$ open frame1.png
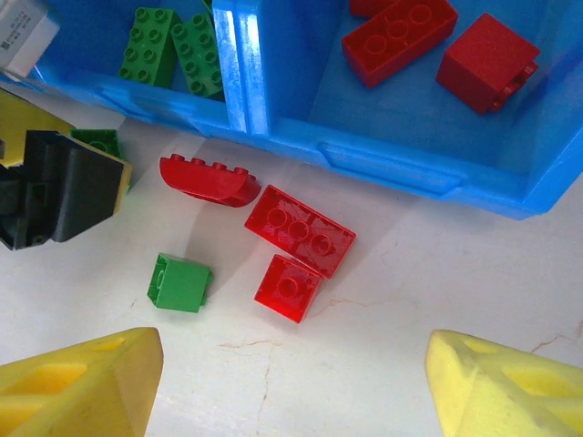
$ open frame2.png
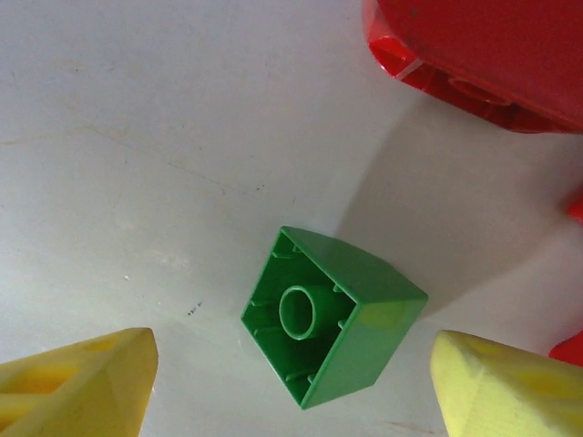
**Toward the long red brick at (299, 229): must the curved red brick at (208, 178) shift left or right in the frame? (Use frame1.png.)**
right

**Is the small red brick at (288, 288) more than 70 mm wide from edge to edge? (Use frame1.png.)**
no

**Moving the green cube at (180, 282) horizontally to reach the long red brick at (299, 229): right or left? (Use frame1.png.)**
right

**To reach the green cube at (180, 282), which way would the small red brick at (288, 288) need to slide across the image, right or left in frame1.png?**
left

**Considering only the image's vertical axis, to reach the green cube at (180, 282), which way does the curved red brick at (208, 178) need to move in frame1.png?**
down

